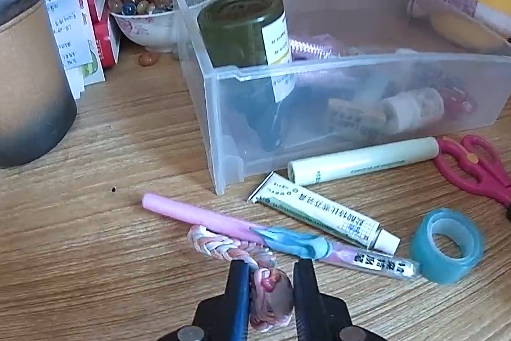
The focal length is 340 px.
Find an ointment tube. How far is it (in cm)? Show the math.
Position in the image: (323, 212)
Edges: (259, 185), (399, 242)
Size in pixels = sqrt((399 - 259)^2 + (242 - 185)^2) = 151 px
Real size: about 8.1 cm
Distance = focal length * real size / size in pixels = 340 * 8.1 / 151 = 18.2 cm
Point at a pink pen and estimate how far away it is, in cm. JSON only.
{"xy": [218, 221], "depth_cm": 16.7}
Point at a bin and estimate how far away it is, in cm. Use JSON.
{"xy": [218, 105], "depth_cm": 14.3}
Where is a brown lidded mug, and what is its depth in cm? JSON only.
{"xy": [4, 72], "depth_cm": 14.6}
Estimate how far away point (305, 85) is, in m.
0.15
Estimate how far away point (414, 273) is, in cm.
15.5
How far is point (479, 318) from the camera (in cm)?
14.3
